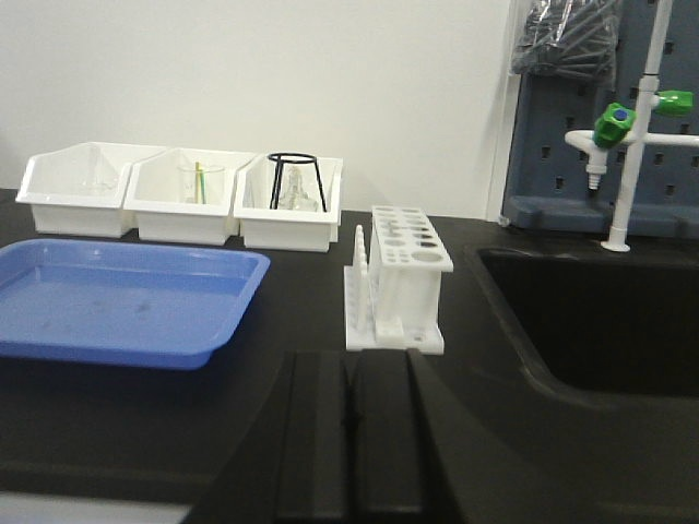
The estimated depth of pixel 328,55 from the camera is 99.9cm.
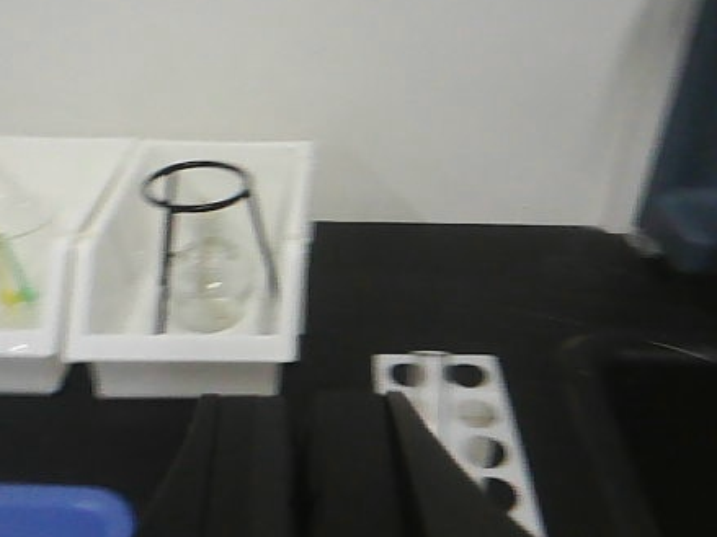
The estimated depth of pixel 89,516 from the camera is 45.5cm.
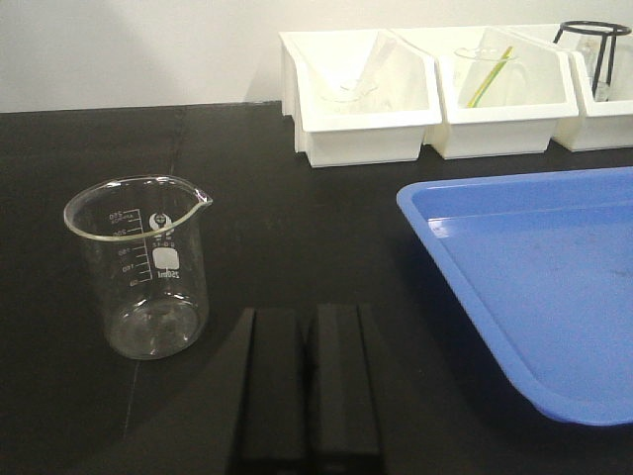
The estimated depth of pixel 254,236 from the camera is 44.0cm.
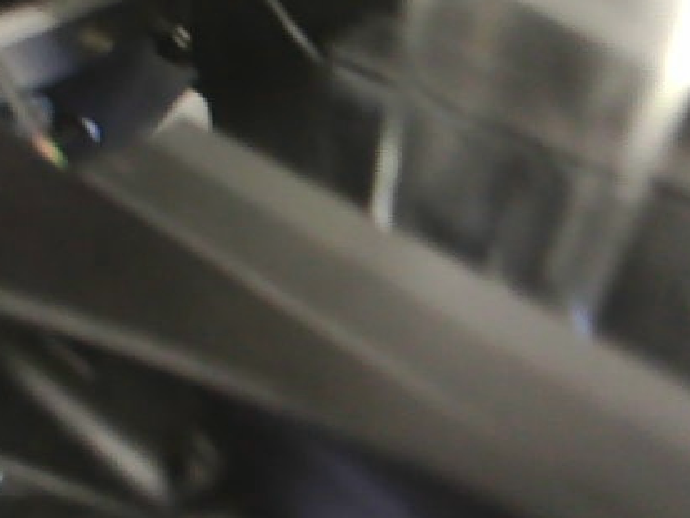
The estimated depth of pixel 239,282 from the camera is 5.9cm.
